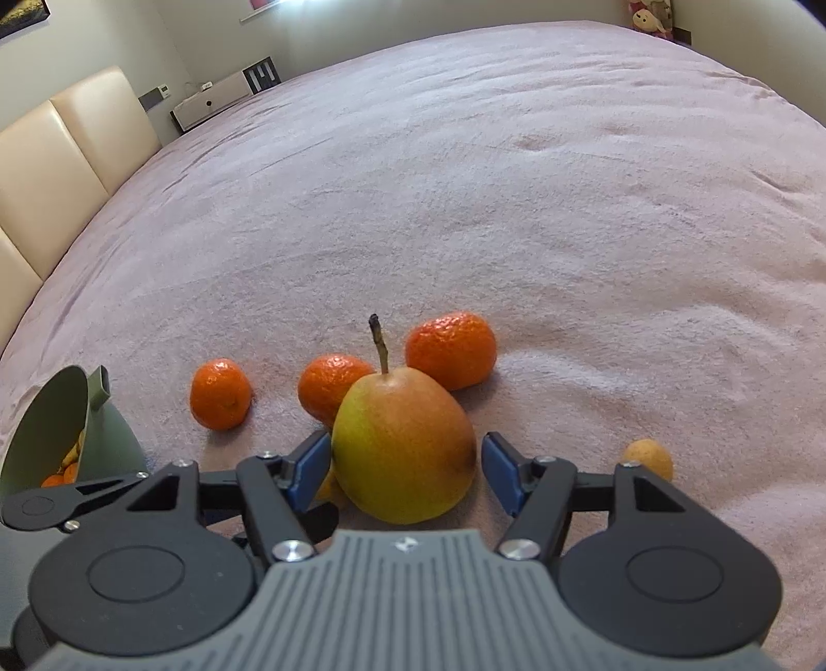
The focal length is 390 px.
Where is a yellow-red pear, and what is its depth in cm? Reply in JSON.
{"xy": [403, 449], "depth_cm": 12.3}
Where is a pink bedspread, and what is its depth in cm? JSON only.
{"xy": [464, 180], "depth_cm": 33.1}
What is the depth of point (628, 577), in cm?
4.6
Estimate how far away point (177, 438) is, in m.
0.248
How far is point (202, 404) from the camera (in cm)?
22.1
